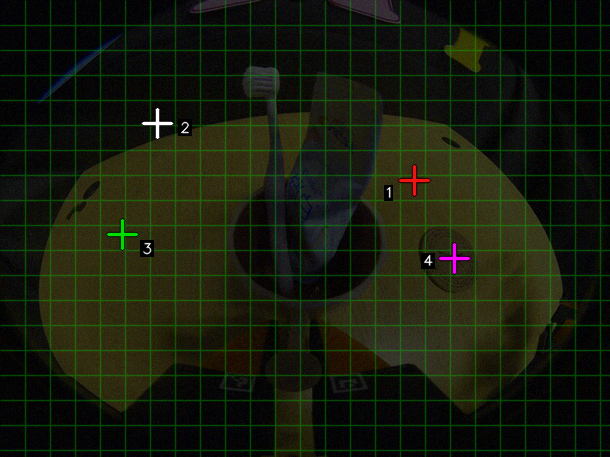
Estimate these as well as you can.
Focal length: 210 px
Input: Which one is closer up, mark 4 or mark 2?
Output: mark 4
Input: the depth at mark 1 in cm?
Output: 27.3
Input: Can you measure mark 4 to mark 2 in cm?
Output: 56.7
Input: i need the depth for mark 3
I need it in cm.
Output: 19.4
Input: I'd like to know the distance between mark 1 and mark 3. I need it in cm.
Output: 43.4
